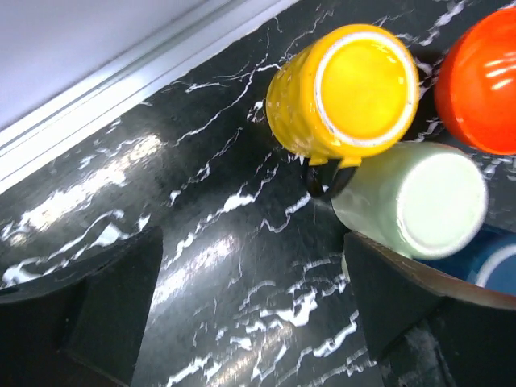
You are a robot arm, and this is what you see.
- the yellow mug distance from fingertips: 104 millimetres.
